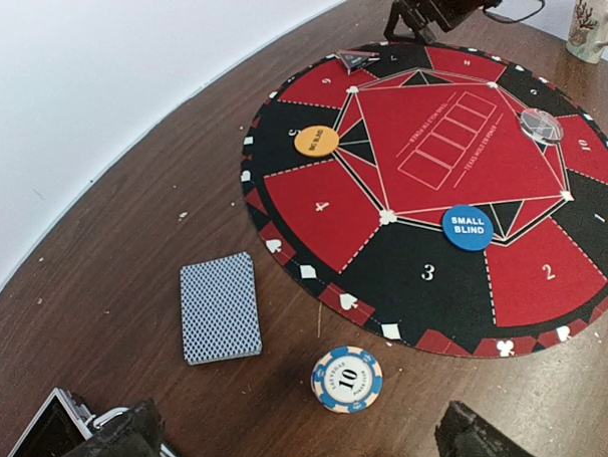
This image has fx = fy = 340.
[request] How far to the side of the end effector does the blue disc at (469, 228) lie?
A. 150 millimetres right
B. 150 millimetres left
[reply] A
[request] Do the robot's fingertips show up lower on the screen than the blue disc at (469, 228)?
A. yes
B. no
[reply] A
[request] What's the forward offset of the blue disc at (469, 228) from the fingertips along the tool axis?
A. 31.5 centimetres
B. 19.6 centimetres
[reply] B
